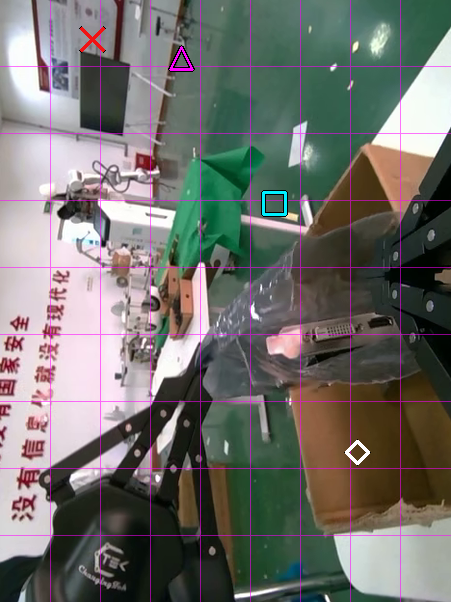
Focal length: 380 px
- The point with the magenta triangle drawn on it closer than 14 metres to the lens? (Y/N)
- Y
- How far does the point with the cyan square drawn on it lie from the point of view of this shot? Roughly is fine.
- 2.7 metres
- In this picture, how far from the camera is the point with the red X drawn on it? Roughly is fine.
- 6.6 metres
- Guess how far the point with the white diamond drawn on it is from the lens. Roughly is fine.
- 0.4 metres
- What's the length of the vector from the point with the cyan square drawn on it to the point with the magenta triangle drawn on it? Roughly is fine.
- 5.9 metres
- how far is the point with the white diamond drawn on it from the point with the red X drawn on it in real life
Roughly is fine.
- 8.2 metres
